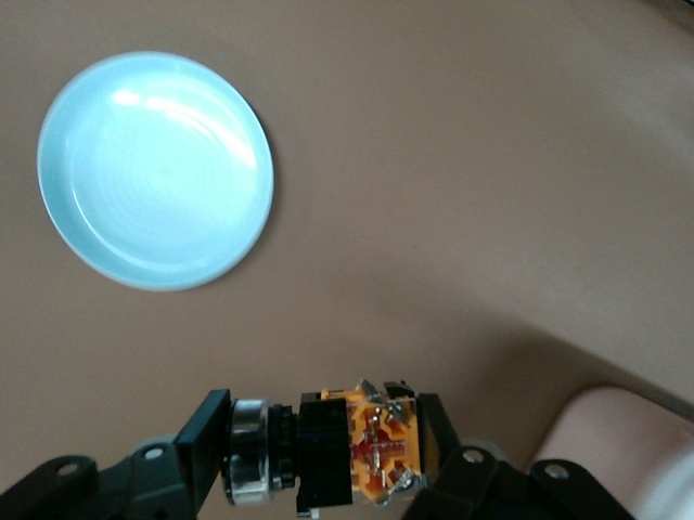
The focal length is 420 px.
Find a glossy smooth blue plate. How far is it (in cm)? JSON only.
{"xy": [156, 171], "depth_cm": 34.2}
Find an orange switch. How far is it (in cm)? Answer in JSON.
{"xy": [344, 452], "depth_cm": 13.2}
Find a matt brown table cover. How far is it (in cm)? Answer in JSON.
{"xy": [488, 163], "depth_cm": 36.4}
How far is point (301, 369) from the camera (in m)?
0.380
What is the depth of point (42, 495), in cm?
9.3
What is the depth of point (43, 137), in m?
0.322
